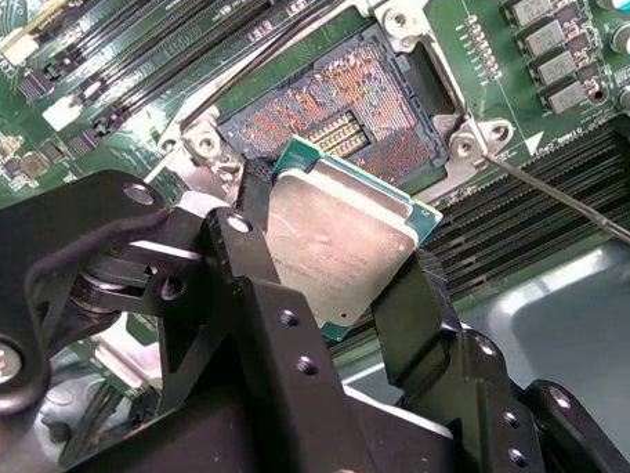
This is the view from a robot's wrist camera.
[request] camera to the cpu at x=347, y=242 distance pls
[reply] 14.6 centimeters
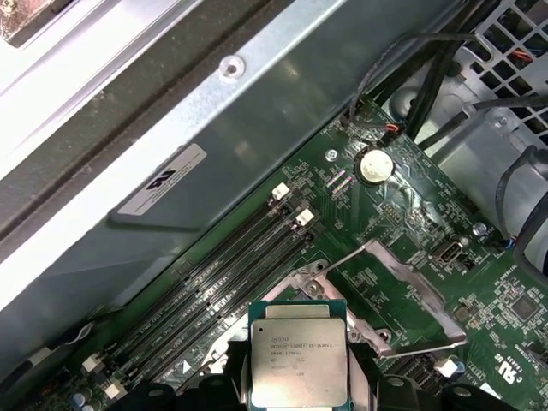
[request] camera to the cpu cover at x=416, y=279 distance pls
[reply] 20.5 centimeters
